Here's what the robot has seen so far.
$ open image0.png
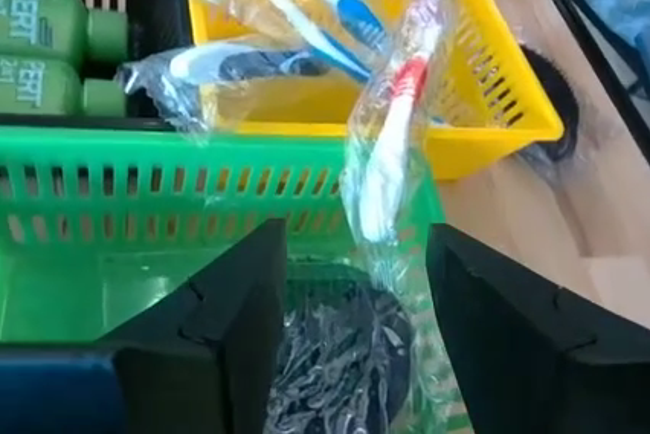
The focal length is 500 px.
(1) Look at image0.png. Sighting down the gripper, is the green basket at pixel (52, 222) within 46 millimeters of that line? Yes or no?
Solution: no
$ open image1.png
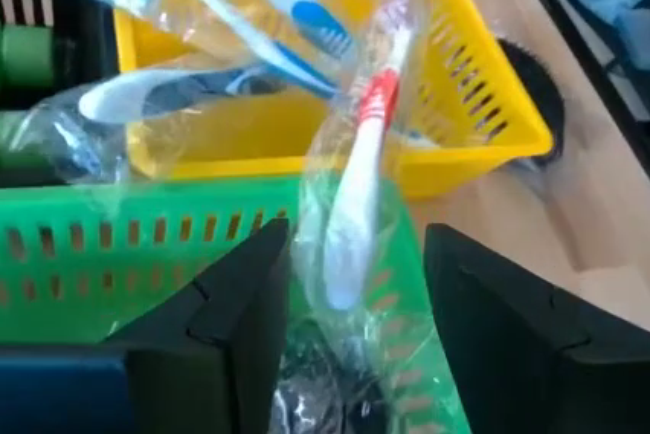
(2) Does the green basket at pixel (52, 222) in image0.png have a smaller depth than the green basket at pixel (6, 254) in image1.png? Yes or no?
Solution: no
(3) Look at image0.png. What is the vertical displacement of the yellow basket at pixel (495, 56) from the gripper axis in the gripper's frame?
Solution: 23 millimeters up
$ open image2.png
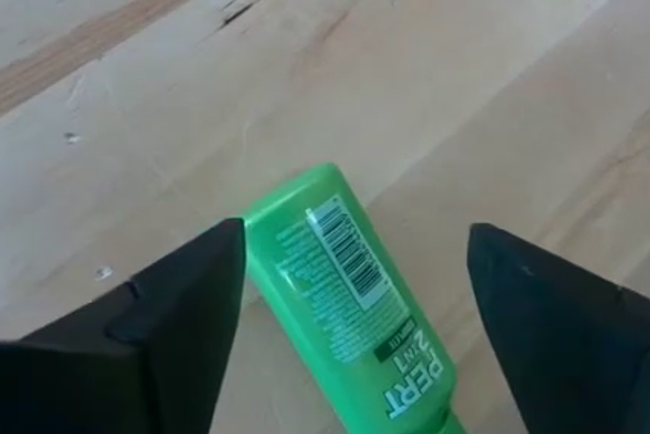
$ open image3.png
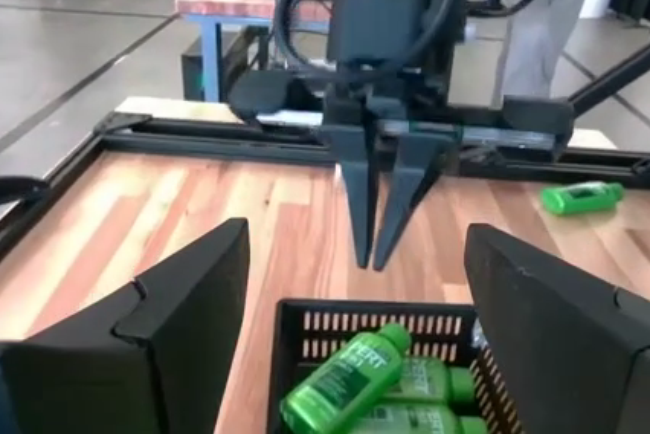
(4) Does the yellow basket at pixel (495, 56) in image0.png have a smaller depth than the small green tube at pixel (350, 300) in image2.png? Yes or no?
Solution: no
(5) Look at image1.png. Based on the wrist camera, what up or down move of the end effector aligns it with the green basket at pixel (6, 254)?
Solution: 9 millimeters down
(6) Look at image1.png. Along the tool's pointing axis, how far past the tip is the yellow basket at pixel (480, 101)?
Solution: 116 millimeters
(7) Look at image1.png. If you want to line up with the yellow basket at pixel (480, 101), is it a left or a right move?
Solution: right
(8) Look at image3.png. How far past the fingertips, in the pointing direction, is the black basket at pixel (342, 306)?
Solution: 204 millimeters
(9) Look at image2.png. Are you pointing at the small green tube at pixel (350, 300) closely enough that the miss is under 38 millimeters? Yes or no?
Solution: yes
